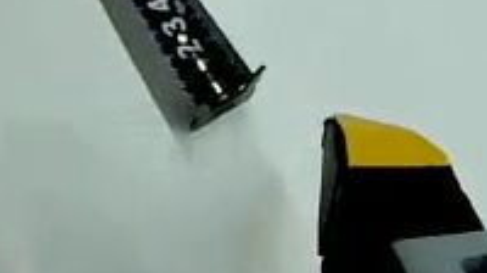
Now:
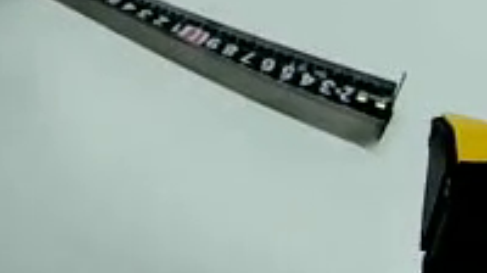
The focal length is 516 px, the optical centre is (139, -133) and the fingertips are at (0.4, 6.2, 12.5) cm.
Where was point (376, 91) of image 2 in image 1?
[223, 69]
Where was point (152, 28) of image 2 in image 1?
out of view
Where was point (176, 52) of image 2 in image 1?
out of view
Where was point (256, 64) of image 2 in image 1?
out of view
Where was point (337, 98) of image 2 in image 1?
[173, 48]
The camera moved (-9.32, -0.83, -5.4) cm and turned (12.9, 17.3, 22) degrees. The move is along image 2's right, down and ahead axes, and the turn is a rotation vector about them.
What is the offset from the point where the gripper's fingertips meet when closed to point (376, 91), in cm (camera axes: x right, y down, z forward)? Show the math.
In image 1: (223, 69)
Lens distortion: too large to triangulate
Depth by eye ~ 19.3 cm
Right of the camera ~ 10.3 cm
Down from the camera ~ 9.7 cm
Offset = (right, down, depth) - fingertips = (10.3, 9.7, 19.3) - (0.4, 6.2, 12.5) = (9.9, 3.5, 6.8) cm
Between the fingers? no
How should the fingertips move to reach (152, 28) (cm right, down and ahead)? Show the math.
In image 1: out of view, so can't triangulate
Depth by eye ~ 24.8 cm
Right of the camera ~ 0.6 cm
Down from the camera ~ 8.0 cm
Offset = (right, down, depth) - fingertips = (0.6, 8.0, 24.8) - (0.4, 6.2, 12.5) = (0.2, 1.8, 12.3) cm
Between the fingers? no
